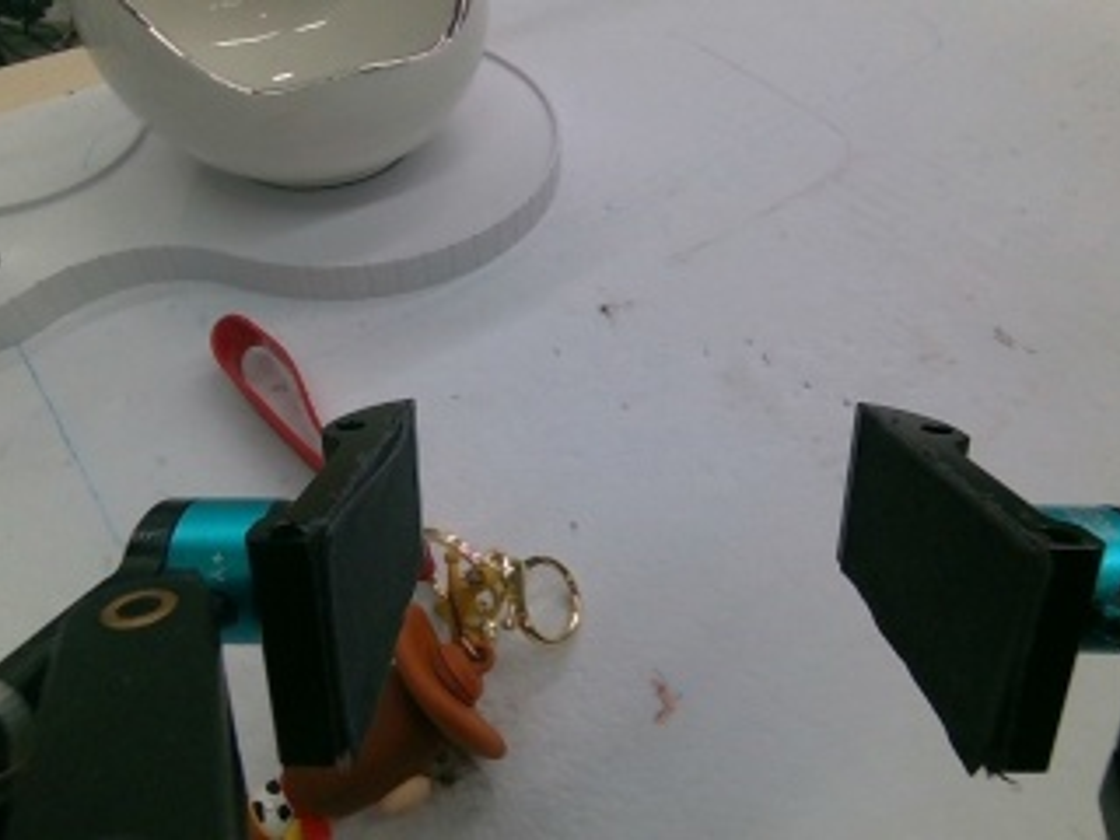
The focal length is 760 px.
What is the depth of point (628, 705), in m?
0.187
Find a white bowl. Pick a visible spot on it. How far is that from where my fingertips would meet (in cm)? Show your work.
Where the fingertips would meet: at (629, 462), depth ≈ 11.2 cm
White bowl: at (295, 89), depth ≈ 22.5 cm
Forward = object depth - fingertip depth = 22.5 - 11.2 = 11.3 cm
Right of the fingertips ≈ -8.9 cm
Down from the fingertips ≈ -10.5 cm
Straight-line distance = √(forward² + right² + down²) = √(11.3² + (-8.9)² + (-10.5)²) = 17.8 cm
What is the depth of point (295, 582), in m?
0.070
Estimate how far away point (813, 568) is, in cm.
21.3
